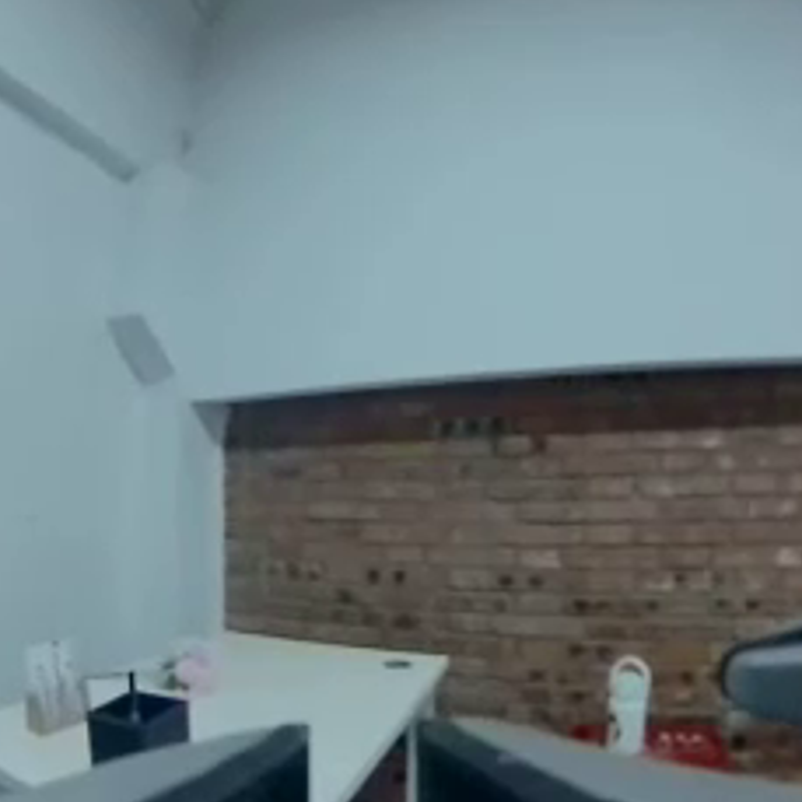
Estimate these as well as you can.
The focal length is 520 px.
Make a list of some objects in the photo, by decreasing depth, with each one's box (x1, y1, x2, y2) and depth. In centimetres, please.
- white bottle: [606, 655, 651, 756]; 102.1 cm
- black pen holder: [88, 690, 189, 763]; 51.5 cm

